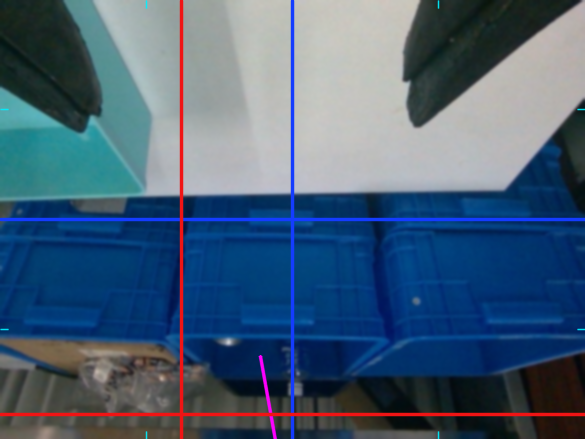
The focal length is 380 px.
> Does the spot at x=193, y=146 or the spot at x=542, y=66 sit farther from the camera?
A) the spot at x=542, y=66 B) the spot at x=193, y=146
B) the spot at x=193, y=146
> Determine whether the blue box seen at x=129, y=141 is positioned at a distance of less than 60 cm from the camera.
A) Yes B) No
A) Yes
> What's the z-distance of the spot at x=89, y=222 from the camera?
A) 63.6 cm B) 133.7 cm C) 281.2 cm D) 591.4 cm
A) 63.6 cm
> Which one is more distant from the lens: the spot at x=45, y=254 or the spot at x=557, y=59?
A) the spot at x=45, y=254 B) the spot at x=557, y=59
A) the spot at x=45, y=254
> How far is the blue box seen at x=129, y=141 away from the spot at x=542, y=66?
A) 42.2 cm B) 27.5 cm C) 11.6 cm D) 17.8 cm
A) 42.2 cm
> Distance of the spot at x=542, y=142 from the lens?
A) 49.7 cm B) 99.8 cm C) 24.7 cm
A) 49.7 cm
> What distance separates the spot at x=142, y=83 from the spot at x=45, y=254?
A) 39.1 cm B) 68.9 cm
A) 39.1 cm
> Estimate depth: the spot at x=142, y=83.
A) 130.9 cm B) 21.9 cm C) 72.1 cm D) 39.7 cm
D) 39.7 cm
